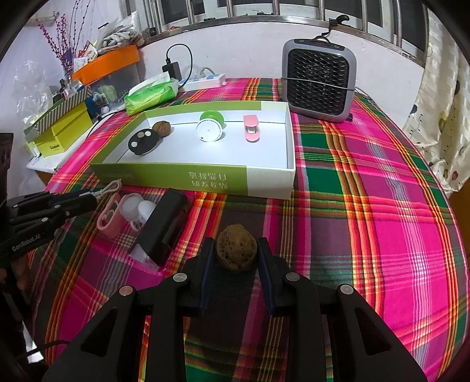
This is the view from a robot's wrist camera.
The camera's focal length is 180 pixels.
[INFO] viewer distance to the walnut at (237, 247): 4 inches
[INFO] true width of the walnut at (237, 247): 1 inch
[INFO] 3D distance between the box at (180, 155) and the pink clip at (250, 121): 4 inches
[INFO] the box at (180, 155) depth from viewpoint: 8 inches
